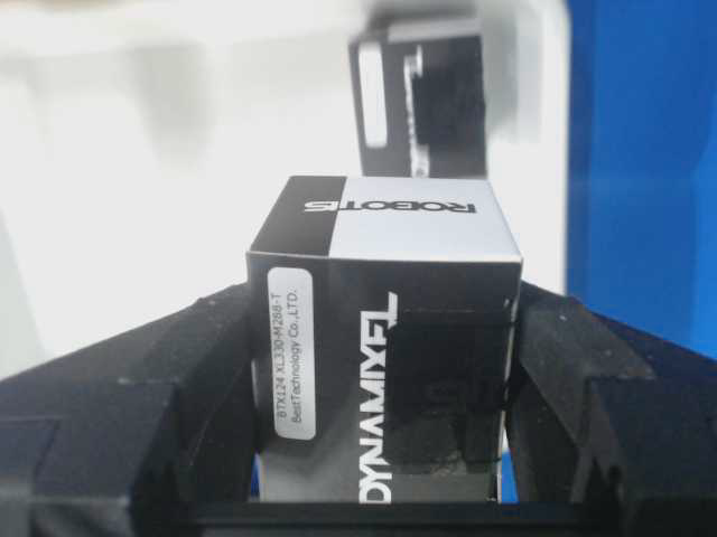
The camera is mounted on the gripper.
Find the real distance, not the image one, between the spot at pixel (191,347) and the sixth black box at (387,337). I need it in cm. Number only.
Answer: 4
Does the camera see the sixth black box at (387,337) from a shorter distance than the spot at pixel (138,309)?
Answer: Yes
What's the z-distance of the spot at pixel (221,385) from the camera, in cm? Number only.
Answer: 12
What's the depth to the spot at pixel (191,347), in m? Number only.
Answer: 0.11
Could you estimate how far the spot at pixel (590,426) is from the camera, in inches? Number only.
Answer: 4
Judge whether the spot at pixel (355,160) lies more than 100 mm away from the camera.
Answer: Yes
